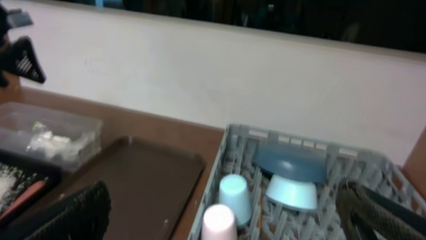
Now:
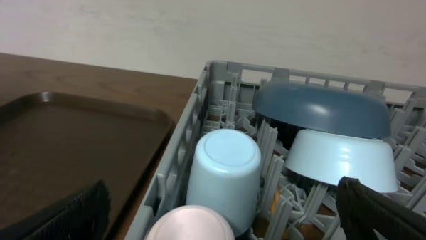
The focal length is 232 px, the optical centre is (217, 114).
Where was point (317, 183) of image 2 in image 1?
[278, 203]
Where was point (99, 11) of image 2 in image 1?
[159, 81]
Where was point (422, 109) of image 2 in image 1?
[365, 163]
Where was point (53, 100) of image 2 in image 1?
[134, 141]
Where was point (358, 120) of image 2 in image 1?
[303, 172]
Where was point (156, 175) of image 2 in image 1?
[205, 192]
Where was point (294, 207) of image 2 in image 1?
[267, 214]
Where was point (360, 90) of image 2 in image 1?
[324, 148]
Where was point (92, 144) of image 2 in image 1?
[161, 172]
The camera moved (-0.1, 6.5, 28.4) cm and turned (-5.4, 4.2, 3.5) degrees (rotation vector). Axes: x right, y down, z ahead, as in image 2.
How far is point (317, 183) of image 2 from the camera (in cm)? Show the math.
Match in image 1: (278, 203)
Lens distortion: small
Corrected for the turn = (278, 203) rotated by (5.4, -4.2, -3.5) degrees = (263, 174)
Disparity in x = 263 - 317 = -54 px
Pixels from centre = 263 - 217 = 46 px
Depth = (focal length · move right - pixels from centre · move ahead) / disparity = (232 · (-0.1) - 46 · 28.4) / (-54) = (-23.2 - 1306.4) / (-54) = -1329.6 / (-54) = 24.6 cm
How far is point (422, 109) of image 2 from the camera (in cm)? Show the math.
Match in image 1: (365, 163)
Lens distortion: small
Corrected for the turn = (365, 163) rotated by (5.4, -4.2, -3.5) degrees = (342, 131)
Disparity in x = 342 - 422 = -80 px
Pixels from centre = 342 - 217 = 125 px
Depth = (focal length · move right - pixels from centre · move ahead) / disparity = (232 · (-0.1) - 125 · 28.4) / (-80) = (-23.2 - 3550) / (-80) = -3573.2 / (-80) = 44.7 cm
